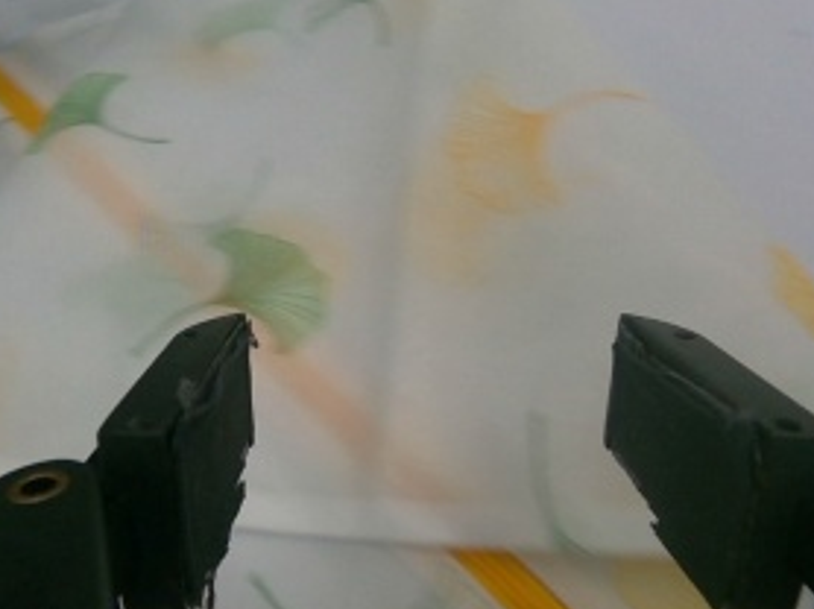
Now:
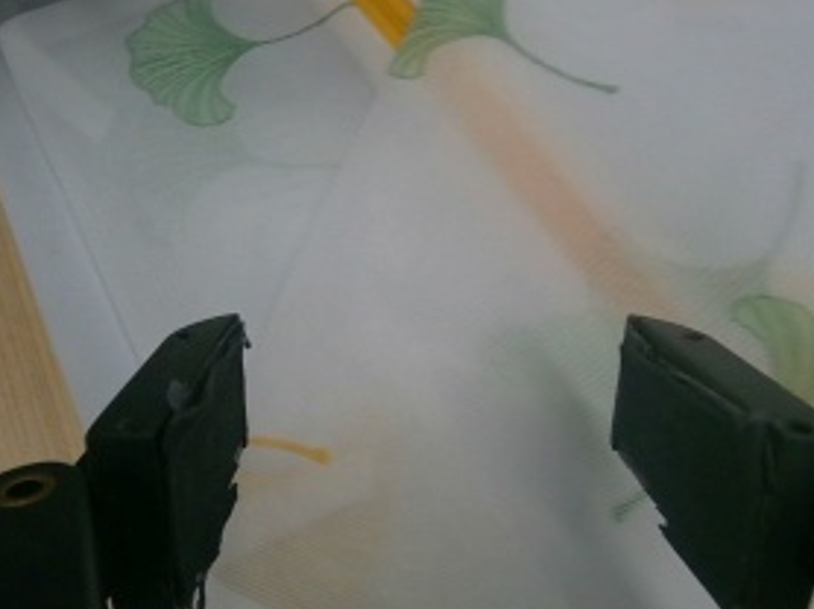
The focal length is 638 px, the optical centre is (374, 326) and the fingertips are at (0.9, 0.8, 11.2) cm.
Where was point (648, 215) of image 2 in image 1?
[175, 202]
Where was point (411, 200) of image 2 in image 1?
[31, 219]
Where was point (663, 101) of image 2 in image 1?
[194, 142]
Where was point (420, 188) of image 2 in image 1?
[37, 212]
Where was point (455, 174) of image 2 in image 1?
[60, 200]
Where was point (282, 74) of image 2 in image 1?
out of view
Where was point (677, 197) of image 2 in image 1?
[194, 190]
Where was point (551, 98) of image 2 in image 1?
[125, 151]
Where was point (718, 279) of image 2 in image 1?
[209, 227]
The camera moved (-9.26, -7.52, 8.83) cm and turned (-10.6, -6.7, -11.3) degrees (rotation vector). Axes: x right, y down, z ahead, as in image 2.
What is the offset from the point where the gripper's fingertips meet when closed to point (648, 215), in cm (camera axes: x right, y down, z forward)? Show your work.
Same point in image 1: (175, 202)
Lens distortion: small
Without the rotation = (175, 202) rotated by (10.6, 6.7, 11.3) degrees = (285, 48)
Shift in x = 285 - 648 = -363 px
Pixels from centre = 285 - 374 = -89 px
Depth = (focal length · move right - pixels from centre · move ahead) / shift = (638 · (-9.26) - (-89) · 8.83) / (-363) = (-5907.88 - (-785.87)) / (-363) = -5122.01 / (-363) = 14.1 cm
Right of the camera = (x - centre x) · depth / focal length = (648 - 374) · 14.1 / 638 = 6.1 cm
Down from the camera = (y - centre y) · depth / focal length = (215 - 326) · 14.1 / 638 = -2.5 cm
From the fingertips = (right, down, depth) - fingertips = (6.1, -2.5, 14.1) - (0.9, 0.8, 11.2) = (5.2, -3.3, 2.9) cm
Between the fingers? no
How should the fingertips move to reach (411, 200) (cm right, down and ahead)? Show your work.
Same point in image 1: (31, 219)
Lens distortion: small
Without the rotation = (31, 219) rotated by (10.6, 6.7, 11.3) degrees = (144, 42)
Shift in x = 144 - 411 = -267 px
Pixels from centre = 144 - 374 = -230 px
Depth = (focal length · move right - pixels from centre · move ahead) / shift = (638 · (-9.26) - (-230) · 8.83) / (-267) = (-5907.88 - (-2030.9)) / (-267) = -3876.98 / (-267) = 14.5 cm
Right of the camera = (x - centre x) · depth / focal length = (411 - 374) · 14.5 / 638 = 0.8 cm
Down from the camera = (y - centre y) · depth / focal length = (200 - 326) · 14.5 / 638 = -2.9 cm
From the fingertips = (right, down, depth) - fingertips = (0.8, -2.9, 14.5) - (0.9, 0.8, 11.2) = (-0.1, -3.7, 3.3) cm
Between the fingers? no
